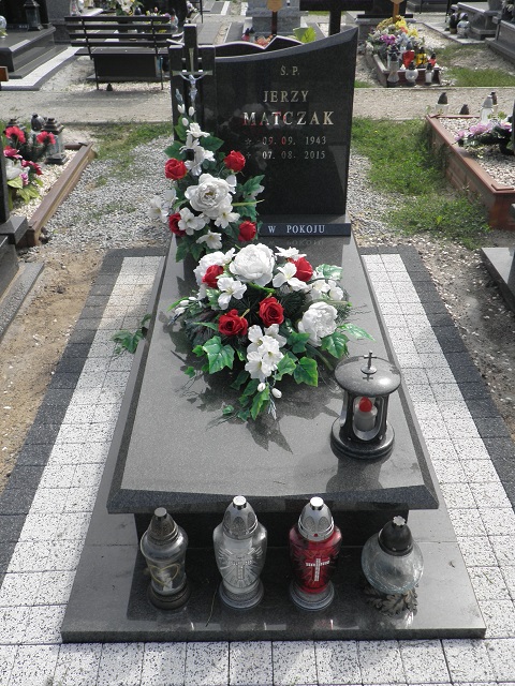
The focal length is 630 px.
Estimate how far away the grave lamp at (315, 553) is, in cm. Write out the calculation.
Endpoints: (315, 496), (315, 611)
Real size ≈ 26.6 cm
Size in pixels = 611 - 496 = 115 px
Depth = focal length × real size / size in pixels = 630 × 26.6 / 115 = 145.7 cm
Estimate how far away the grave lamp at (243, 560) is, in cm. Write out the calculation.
Endpoints: (240, 495), (240, 610)
Real size ≈ 26.9 cm
Size in pixels = 610 - 495 = 115 px
Depth = focal length × real size / size in pixels = 630 × 26.9 / 115 = 147.4 cm
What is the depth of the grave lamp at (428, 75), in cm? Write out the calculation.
Endpoints: (429, 63), (428, 85)
Real size ≈ 22.5 cm
Size in pixels = √((429 - 428)² + (85 - 63)²) = 22 px
Depth = focal length × real size / size in pixels = 630 × 22.5 / 22 = 644.3 cm
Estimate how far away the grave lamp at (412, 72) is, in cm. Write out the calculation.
Endpoints: (413, 61), (410, 85)
Real size ≈ 25.5 cm
Size in pixels = √((413 - 410)² + (85 - 61)²) = 24 px
Depth = focal length × real size / size in pixels = 630 × 25.5 / 24 = 669.4 cm
